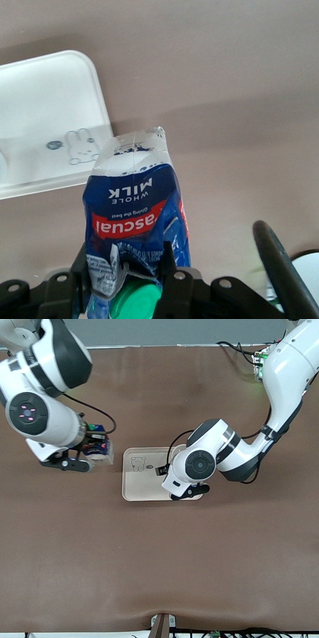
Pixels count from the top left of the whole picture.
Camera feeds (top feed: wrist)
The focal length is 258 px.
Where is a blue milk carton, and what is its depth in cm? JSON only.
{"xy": [135, 213], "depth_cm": 13.6}
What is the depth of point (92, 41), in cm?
37.2
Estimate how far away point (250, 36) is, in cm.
37.4
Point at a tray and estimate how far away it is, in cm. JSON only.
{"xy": [29, 99], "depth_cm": 40.1}
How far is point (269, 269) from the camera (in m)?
0.10
